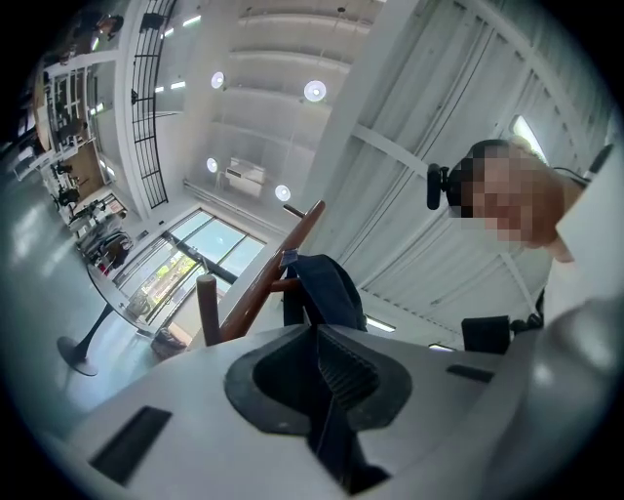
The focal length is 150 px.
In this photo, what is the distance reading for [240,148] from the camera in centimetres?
424.8

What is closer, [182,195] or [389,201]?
[389,201]

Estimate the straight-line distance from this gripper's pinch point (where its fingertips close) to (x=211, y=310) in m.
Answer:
0.103

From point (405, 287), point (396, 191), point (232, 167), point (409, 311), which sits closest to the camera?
point (396, 191)

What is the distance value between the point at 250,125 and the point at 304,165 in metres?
2.373

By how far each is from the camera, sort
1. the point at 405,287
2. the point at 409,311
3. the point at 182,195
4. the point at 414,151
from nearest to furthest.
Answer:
the point at 414,151
the point at 405,287
the point at 409,311
the point at 182,195

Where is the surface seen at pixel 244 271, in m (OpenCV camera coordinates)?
(-2.039, 0.586, 3.931)

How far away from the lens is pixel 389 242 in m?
1.772

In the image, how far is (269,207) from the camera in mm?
5257

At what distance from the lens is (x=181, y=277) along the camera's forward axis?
327.7cm

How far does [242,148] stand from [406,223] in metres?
5.605

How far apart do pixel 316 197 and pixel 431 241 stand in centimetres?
151.2

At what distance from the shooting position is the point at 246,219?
5.024 meters

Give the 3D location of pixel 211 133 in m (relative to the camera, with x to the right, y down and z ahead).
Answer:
(-3.825, -4.331, 3.821)

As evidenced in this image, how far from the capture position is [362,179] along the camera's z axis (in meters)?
1.393

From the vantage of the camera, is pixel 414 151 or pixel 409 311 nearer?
pixel 414 151

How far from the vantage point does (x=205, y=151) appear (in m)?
4.264

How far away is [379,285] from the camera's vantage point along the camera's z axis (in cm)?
233.1

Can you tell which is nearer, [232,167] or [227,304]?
[227,304]

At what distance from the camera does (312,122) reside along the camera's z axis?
3419 mm

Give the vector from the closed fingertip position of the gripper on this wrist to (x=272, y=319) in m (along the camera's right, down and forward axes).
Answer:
(-1.083, 1.652, 3.280)

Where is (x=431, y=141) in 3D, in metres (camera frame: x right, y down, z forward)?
(1.058, -1.011, 0.941)

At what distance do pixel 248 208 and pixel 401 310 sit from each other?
5480 mm

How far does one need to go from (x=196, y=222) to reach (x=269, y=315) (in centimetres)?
450.6

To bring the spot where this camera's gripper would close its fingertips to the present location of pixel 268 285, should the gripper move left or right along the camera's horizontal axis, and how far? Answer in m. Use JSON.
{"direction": "left", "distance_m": 0.070}

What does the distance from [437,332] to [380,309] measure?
1.770 metres

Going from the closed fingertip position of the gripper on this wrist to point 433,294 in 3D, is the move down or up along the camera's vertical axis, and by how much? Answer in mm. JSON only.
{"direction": "down", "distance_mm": 692}
